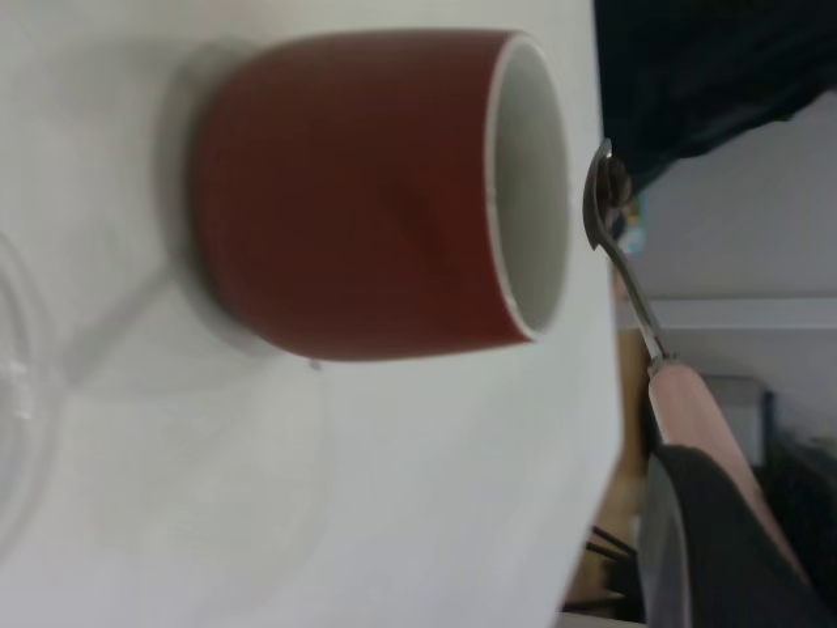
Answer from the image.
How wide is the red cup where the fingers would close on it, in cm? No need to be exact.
11
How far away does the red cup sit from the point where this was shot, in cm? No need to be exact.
19
